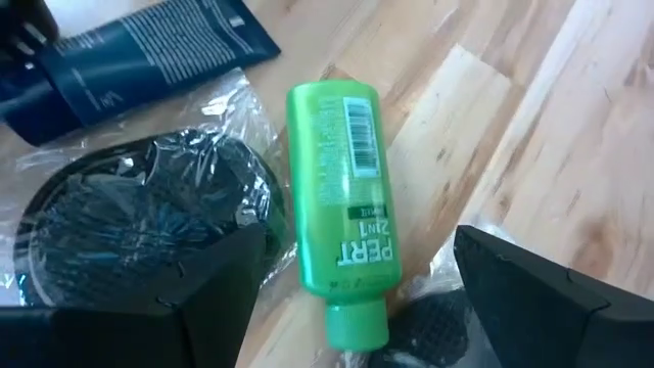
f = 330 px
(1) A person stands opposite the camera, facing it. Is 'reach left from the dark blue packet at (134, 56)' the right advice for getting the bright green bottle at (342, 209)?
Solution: yes
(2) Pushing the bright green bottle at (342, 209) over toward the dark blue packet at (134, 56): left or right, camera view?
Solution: left
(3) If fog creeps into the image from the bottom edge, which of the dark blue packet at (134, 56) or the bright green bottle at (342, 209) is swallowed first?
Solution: the bright green bottle
